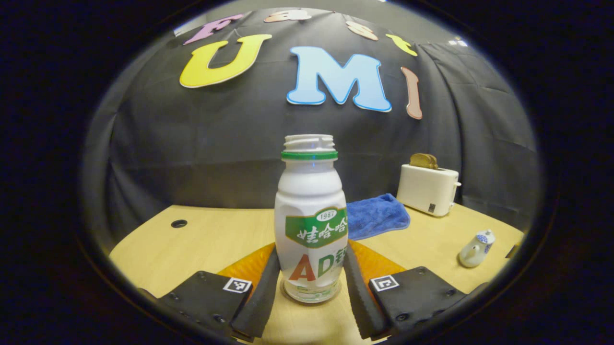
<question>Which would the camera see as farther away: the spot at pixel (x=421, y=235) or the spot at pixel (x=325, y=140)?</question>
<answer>The spot at pixel (x=421, y=235).</answer>
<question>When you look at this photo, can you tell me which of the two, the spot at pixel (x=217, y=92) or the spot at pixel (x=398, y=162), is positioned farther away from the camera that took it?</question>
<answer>The spot at pixel (x=398, y=162).</answer>
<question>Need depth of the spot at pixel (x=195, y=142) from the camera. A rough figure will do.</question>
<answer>32 cm.</answer>
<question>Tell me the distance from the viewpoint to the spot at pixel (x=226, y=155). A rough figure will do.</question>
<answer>35 cm.</answer>
